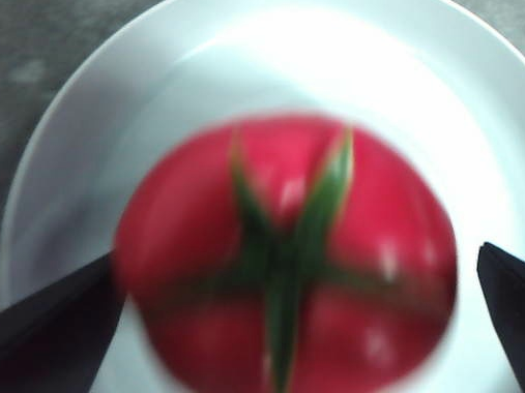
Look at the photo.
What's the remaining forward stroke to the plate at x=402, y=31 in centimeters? 6.7 cm along the approach axis.
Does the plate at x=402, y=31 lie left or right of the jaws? Right.
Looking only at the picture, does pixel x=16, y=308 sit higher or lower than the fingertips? In the picture, pixel x=16, y=308 appears lower than the fingertips.
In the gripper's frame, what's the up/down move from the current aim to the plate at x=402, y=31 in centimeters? A correction of 5.0 cm up.
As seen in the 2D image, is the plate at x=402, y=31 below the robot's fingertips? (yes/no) No.
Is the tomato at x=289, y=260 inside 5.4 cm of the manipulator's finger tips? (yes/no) yes
